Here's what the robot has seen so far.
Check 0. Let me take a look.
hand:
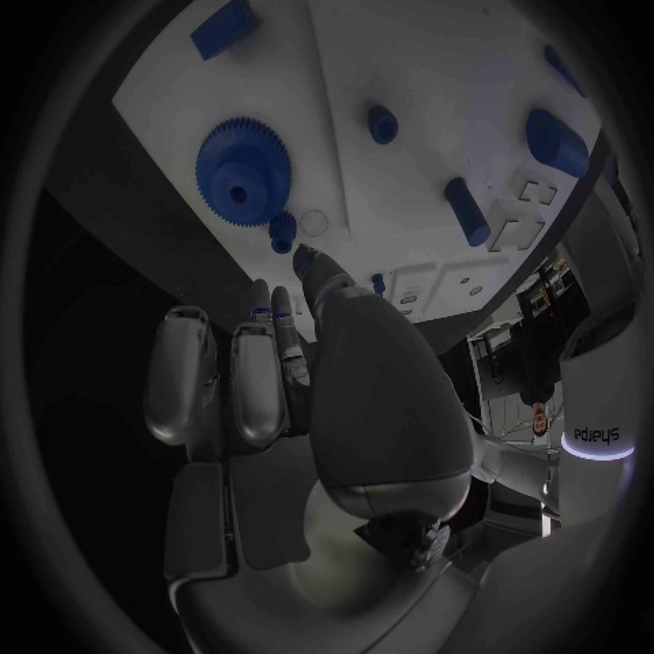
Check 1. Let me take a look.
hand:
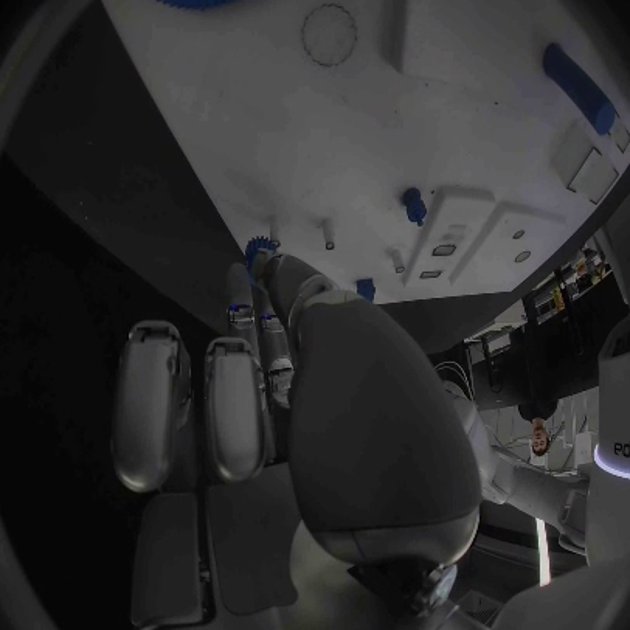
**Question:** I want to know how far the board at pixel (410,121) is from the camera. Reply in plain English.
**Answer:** 9.0 centimetres.

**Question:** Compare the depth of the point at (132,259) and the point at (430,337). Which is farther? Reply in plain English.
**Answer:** The point at (430,337), I'd say.

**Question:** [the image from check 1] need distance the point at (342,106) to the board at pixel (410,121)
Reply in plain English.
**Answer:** Close to 3.8 centimetres.

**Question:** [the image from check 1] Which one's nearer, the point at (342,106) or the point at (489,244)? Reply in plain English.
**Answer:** The point at (342,106) sits closer.

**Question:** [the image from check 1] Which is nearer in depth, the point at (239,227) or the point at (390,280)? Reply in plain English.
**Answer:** It's the point at (239,227).

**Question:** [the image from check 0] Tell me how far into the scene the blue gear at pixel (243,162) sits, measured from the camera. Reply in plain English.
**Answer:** The blue gear at pixel (243,162) sits about 7.7 centimetres away.

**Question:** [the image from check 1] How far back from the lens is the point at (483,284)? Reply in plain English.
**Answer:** About 23.4 centimetres.

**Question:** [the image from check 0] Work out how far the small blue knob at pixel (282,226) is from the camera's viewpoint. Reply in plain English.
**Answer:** Maybe 12.2 centimetres.

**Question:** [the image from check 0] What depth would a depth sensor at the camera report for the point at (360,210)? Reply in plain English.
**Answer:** Looks like 11.7 centimetres.

